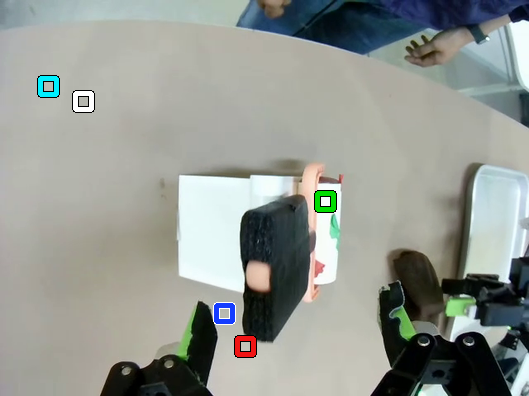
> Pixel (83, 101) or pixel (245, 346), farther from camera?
pixel (245, 346)
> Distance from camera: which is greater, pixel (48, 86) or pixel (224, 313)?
pixel (224, 313)
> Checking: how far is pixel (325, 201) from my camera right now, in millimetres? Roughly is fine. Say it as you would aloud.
two hundred sixty-nine millimetres
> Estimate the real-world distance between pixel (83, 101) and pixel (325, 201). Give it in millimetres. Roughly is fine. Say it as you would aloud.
two hundred forty-eight millimetres
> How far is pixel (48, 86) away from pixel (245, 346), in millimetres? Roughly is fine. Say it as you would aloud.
three hundred sixty-one millimetres
